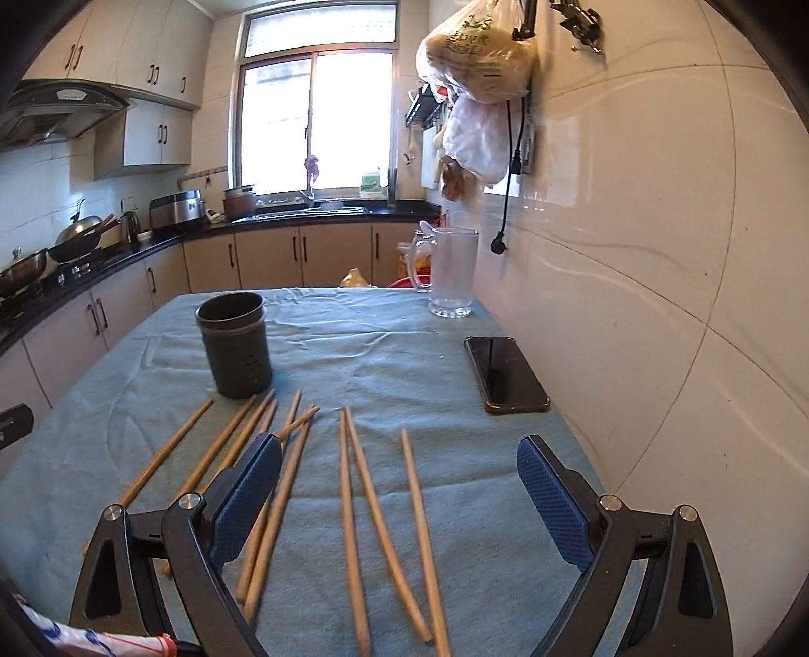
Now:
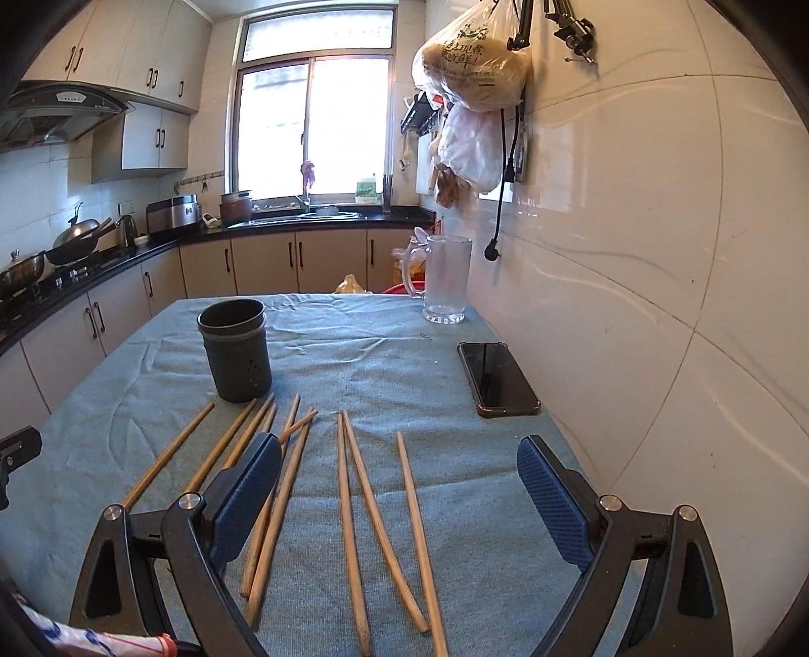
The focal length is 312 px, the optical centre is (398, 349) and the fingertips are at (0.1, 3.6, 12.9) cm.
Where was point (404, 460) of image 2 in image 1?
[408, 459]
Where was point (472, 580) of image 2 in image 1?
[479, 586]
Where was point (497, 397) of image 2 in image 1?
[504, 393]
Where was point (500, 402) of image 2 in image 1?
[507, 398]
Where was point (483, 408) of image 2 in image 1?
[491, 404]
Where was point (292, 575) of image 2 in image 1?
[290, 580]
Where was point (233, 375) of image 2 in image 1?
[231, 370]
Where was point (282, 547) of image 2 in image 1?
[280, 551]
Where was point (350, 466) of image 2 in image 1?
[352, 465]
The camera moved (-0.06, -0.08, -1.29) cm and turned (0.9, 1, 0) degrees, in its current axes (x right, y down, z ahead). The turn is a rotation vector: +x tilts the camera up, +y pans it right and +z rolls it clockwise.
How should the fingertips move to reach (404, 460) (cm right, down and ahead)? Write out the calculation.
Same point in image 1: (408, 459)
Lens distortion: small
With the camera's turn undone = (408, 459) rotated by (-0.9, -1, 0) degrees = (403, 464)
Parallax in y = 464 - 460 = 4 px, too small to triangulate
Estimated depth ≈ 27.1 cm
Right of the camera ≈ 0.5 cm
Down from the camera ≈ 10.2 cm
From the fingertips = (right, down, depth) - fingertips = (0.5, 10.2, 27.1) - (0.1, 3.6, 12.9) = (0.4, 6.6, 14.2) cm
If I closed now, would that point be between the fingertips? no
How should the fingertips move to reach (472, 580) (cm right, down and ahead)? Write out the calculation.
Same point in image 1: (479, 586)
Lens distortion: too large to triangulate
Estimated depth ≈ 17.1 cm
Right of the camera ≈ 5.2 cm
Down from the camera ≈ 16.4 cm
From the fingertips = (right, down, depth) - fingertips = (5.2, 16.4, 17.1) - (0.1, 3.6, 12.9) = (5.1, 12.8, 4.2) cm
If I closed now, would that point be between the fingertips? no
